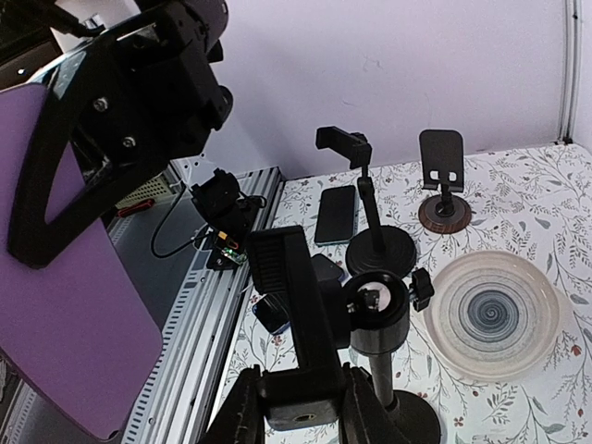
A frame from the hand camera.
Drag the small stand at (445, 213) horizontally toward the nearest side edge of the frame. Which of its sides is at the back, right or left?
left
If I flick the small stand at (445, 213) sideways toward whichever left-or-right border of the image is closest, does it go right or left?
right
